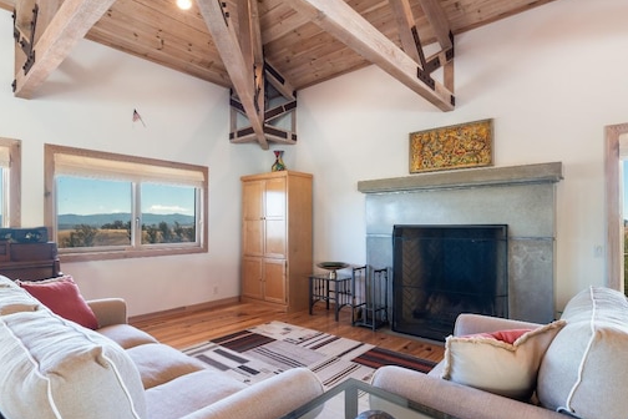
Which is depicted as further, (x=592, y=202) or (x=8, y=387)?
(x=592, y=202)

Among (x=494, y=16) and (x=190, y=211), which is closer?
(x=494, y=16)

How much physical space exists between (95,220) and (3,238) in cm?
104

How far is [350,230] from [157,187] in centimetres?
252

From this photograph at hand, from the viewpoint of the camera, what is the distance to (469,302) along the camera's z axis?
3398 millimetres

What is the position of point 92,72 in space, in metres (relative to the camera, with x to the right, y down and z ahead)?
(-2.40, -1.48, 3.95)

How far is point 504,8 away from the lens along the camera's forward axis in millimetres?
3351

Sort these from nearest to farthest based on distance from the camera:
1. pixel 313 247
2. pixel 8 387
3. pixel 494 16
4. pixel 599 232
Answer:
pixel 8 387
pixel 599 232
pixel 494 16
pixel 313 247

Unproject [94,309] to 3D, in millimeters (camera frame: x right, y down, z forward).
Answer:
(-1532, 706, 2490)

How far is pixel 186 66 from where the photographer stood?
4.61 metres

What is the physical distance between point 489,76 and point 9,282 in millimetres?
4137

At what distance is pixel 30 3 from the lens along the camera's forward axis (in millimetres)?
3335

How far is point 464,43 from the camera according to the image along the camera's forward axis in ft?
12.1

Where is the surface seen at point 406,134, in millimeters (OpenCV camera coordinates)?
(1114, -892, 4091)

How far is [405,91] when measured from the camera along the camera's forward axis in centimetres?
413

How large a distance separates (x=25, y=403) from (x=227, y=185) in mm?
4440

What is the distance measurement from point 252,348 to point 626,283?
11.1 feet

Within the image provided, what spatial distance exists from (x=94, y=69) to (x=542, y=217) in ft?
15.9

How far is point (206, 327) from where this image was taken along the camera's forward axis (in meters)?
3.93

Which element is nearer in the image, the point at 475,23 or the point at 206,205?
the point at 475,23

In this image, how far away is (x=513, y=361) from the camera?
3.62ft

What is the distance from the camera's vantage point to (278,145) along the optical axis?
213 inches

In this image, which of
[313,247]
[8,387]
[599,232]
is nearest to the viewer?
[8,387]
